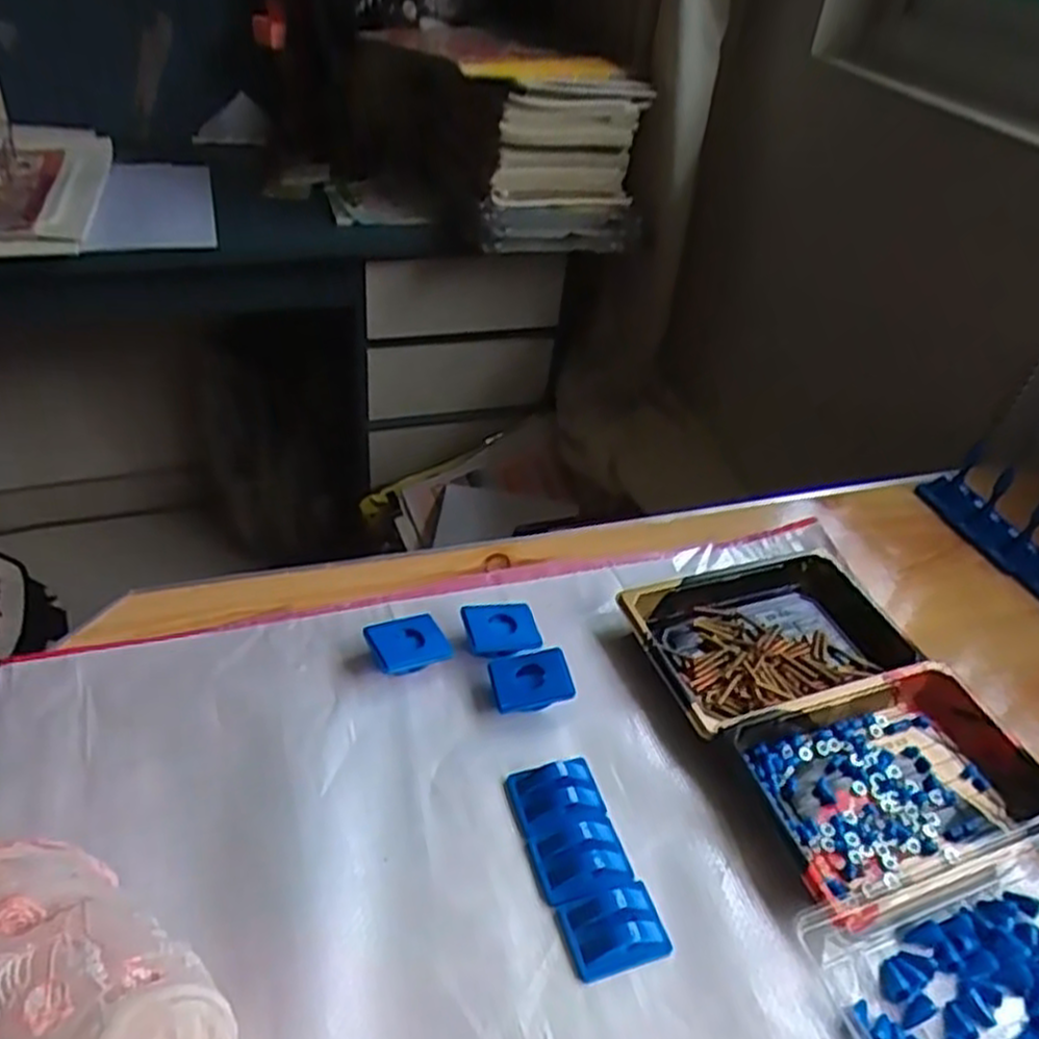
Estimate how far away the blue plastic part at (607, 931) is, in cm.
36.2
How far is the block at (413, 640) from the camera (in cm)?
46.6
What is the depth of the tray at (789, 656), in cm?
50.2
